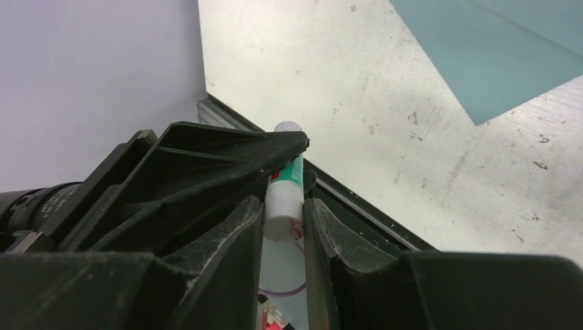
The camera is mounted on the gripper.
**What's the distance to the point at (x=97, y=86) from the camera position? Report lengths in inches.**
That's 22.1 inches.

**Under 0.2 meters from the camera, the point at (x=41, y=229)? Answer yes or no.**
Yes.

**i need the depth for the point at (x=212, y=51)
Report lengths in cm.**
The point at (x=212, y=51) sits about 60.1 centimeters away.

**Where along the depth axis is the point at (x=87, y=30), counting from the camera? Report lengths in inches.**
Close to 20.0 inches.

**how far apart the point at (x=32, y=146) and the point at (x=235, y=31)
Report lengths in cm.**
42.4 centimeters

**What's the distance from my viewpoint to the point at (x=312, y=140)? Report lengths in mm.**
Its depth is about 477 millimeters.

